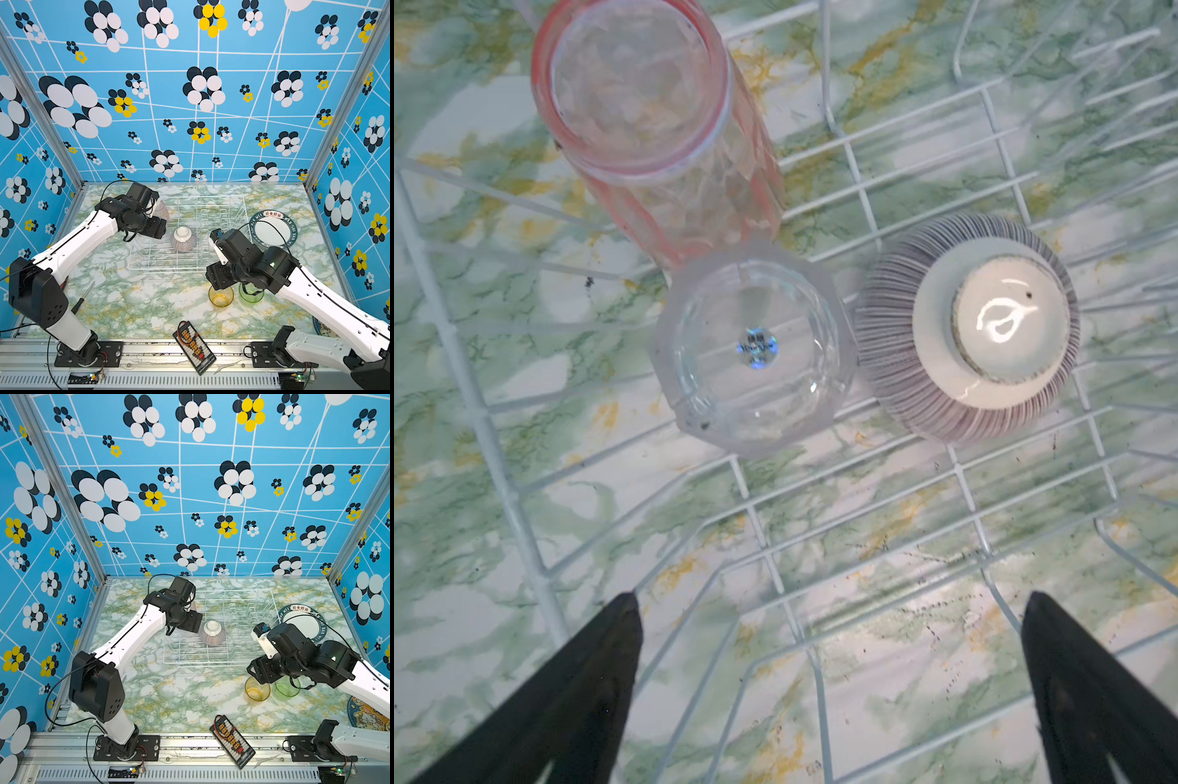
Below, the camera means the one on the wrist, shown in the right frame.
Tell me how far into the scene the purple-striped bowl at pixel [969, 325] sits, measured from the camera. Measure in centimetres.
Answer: 16.9 centimetres.
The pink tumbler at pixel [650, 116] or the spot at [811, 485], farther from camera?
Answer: The spot at [811, 485].
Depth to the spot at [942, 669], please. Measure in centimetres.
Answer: 26.4 centimetres.
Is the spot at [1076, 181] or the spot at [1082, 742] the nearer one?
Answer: The spot at [1082, 742].
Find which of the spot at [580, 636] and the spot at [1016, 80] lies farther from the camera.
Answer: The spot at [1016, 80].
